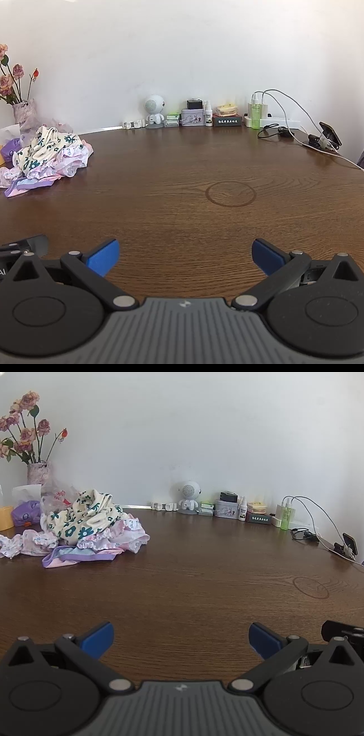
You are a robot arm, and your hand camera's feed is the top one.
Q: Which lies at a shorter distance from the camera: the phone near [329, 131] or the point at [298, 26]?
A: Closer: the phone near [329, 131]
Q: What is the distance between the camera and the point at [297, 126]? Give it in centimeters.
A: Depth: 69.8 cm.
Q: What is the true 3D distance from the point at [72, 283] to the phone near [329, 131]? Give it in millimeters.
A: Around 636 mm.
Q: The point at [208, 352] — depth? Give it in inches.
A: I'd estimate 1.4 in.
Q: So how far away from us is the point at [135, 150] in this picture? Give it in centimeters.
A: 55.8 cm or so.
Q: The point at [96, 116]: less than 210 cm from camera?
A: Yep
